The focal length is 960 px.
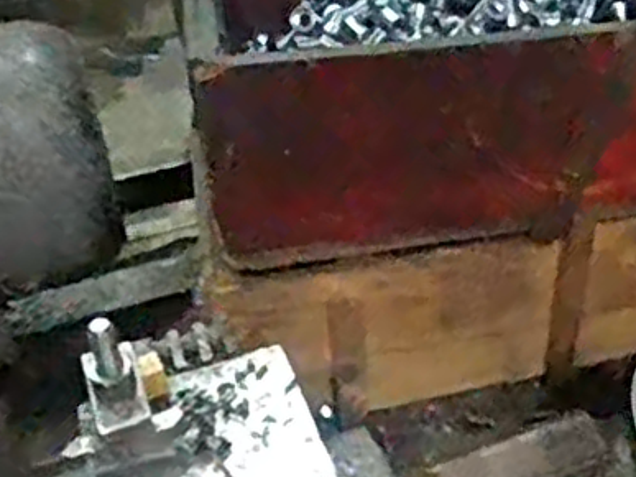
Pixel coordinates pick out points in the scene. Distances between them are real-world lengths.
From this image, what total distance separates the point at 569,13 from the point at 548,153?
14.2 centimetres

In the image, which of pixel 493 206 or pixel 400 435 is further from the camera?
pixel 400 435

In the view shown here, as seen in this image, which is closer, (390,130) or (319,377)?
(390,130)

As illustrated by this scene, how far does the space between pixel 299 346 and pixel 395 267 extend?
8.8cm

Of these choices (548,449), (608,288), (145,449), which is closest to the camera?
(145,449)

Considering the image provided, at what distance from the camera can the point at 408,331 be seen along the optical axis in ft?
2.327

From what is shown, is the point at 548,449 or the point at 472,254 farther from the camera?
the point at 472,254

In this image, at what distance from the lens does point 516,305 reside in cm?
71.4

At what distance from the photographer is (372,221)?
649 mm

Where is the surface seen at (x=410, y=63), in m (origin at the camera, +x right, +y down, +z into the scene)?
(0.057, -0.109, 0.588)

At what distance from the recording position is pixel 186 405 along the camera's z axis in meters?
0.530

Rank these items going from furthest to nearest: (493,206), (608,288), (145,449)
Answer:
(608,288), (493,206), (145,449)

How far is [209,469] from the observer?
0.503m

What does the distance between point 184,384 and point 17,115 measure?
0.223m

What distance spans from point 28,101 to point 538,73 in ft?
1.090

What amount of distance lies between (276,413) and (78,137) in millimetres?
243

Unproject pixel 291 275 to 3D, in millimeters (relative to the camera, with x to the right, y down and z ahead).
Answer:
(-17, 24, 663)

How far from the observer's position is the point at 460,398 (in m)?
0.764

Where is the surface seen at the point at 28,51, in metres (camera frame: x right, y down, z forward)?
(-0.198, -0.130, 0.680)

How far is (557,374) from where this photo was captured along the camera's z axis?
76.7cm

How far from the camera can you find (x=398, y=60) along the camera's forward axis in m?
0.586

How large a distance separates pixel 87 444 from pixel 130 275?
1.417ft

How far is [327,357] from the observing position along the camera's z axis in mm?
702
